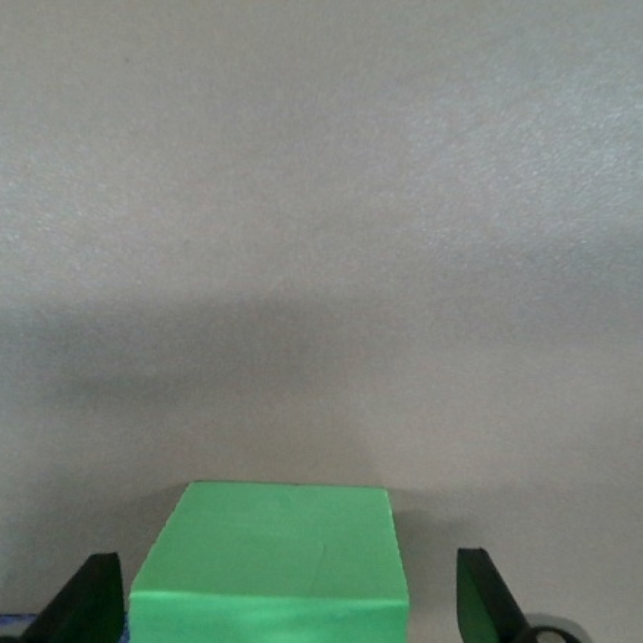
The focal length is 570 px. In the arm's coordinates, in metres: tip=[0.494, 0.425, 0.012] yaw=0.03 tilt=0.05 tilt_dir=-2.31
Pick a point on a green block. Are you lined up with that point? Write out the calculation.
Green block: pixel (269, 595)
Going straight down, the gripper lands at: (290, 561)
Gap right in the picture ≈ 0.001 m
Gap up in the picture ≈ 0.019 m (as if seen from straight overhead; perspective puts the point's pixel below the landing spot)
Picture right, in the arm's axes = (cos(yaw), sin(yaw)) = (cos(0.03), sin(0.03)) = (1.000, 0.030)
Picture up, in the arm's axes = (-sin(yaw), cos(yaw)) = (-0.030, 1.000)
Move = gap right × picture right + gap up × picture up = 0.001 × (1.000, 0.030) + 0.019 × (-0.030, 1.000) = (0.000, 0.019) m
Goal = tip + move = (0.494, 0.425) + (0.000, 0.019) = (0.494, 0.444) m
Distance to move = √(0.000² + 0.019²) = 0.019 m
Lined up (within 0.02 m)? 0.019 < 0.02, so yes
